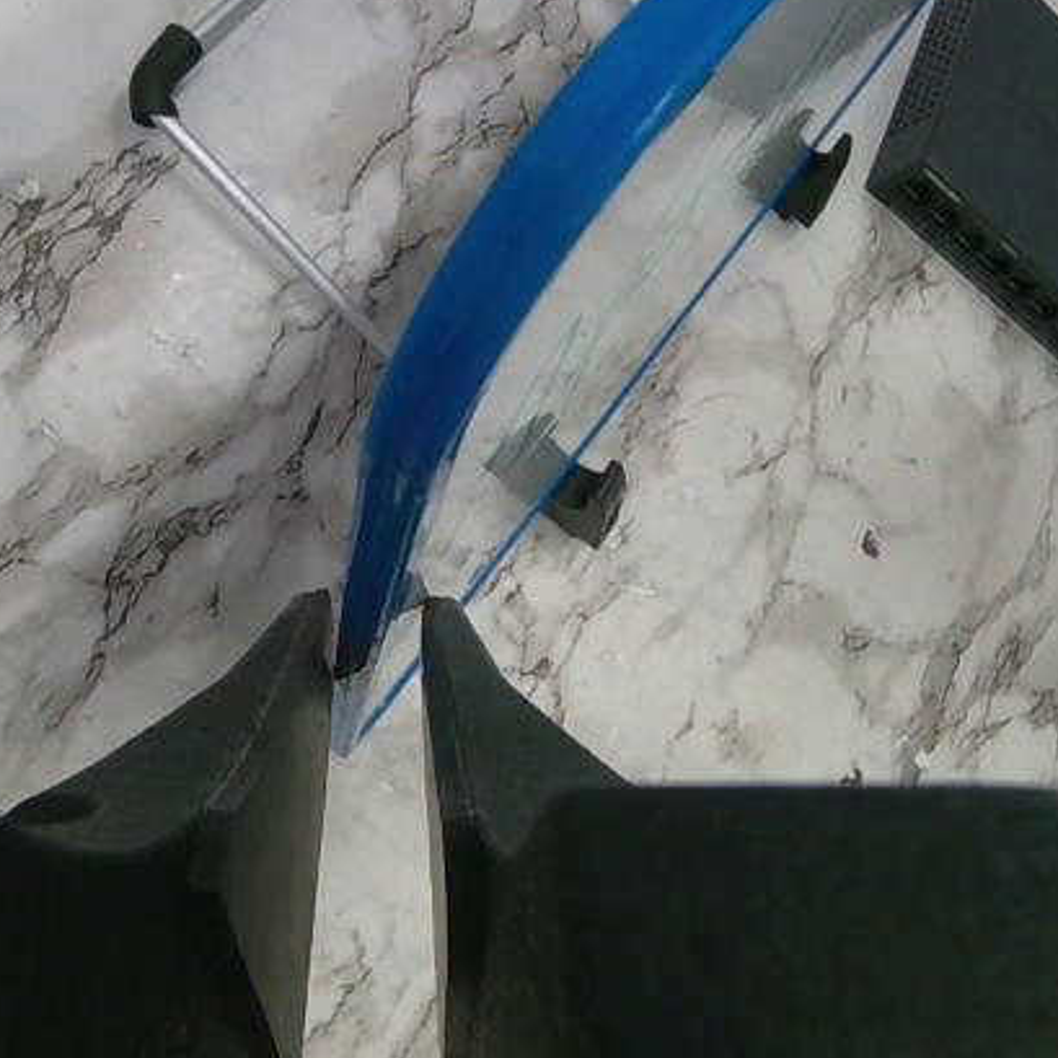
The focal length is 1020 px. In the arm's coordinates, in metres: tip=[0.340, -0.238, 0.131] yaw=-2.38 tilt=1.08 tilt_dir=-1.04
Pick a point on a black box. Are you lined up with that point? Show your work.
Black box: pixel (1020, 156)
Spot straight below the gripper: (214, 633)
Gap right in the picture ~ 0.274 m
Gap up in the picture ~ 0.168 m
Picture right, in the arm's axes = (cos(yaw), sin(yaw)) = (cos(-2.38), sin(-2.38)) = (-0.724, -0.690)
Picture up, in the arm's axes = (-sin(yaw), cos(yaw)) = (0.690, -0.724)
Move = gap right * picture right + gap up * picture up = 0.274 * (-0.724, -0.690) + 0.168 * (0.690, -0.724) = (-0.082, -0.311) m
Target = tip + move = (0.340, -0.238) + (-0.082, -0.311) = (0.258, -0.549) m
Distance to move = sqrt((-0.082)**2 + (-0.311)**2) = 0.322 m
Lined up (within 0.02 m)? 0.322 >= 0.02, so no
